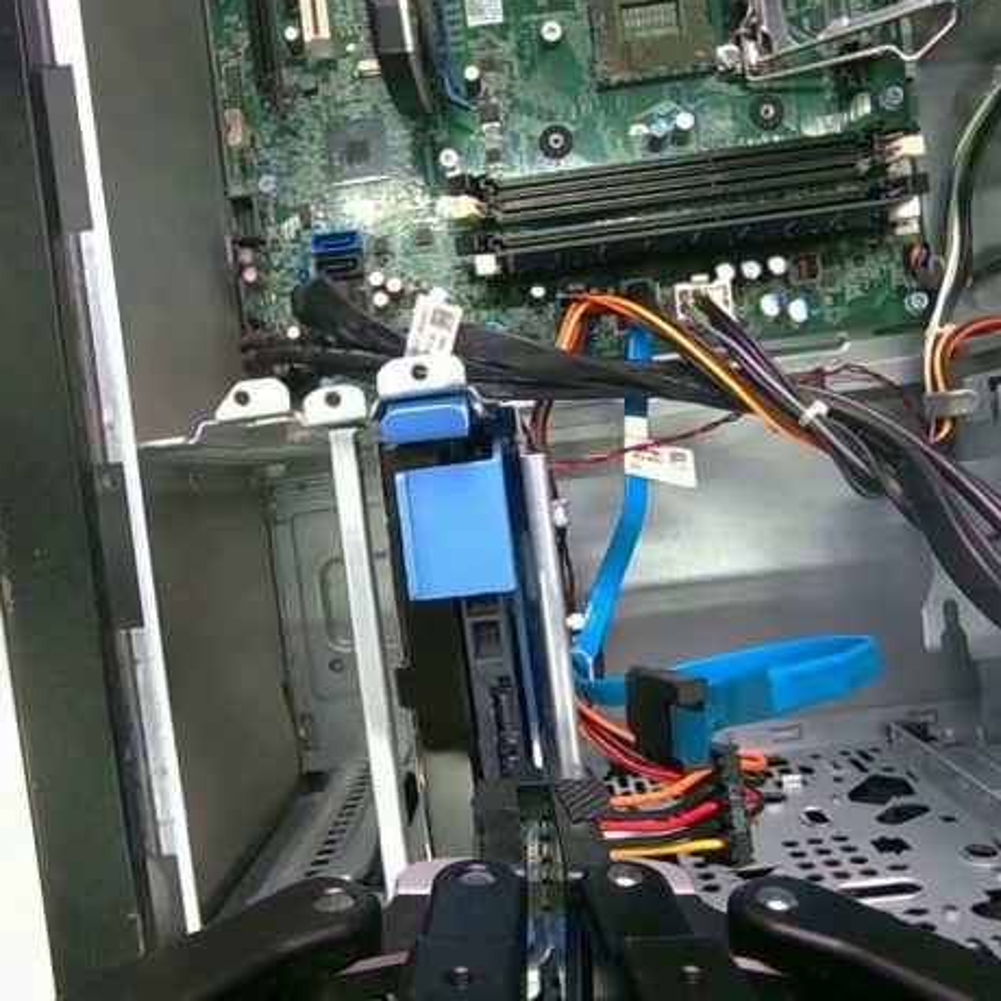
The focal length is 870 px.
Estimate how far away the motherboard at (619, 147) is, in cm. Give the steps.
Physical span ~ 24.3 cm
Opposite edges: (225, 147), (921, 147)
Span in the image = 921 - 225 = 696 px
Depth = focal length * physical span / span in the image = 870 * 24.3 / 696 = 30.4 cm
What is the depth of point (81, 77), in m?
0.165
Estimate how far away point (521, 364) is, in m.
0.246
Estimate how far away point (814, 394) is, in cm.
25.8
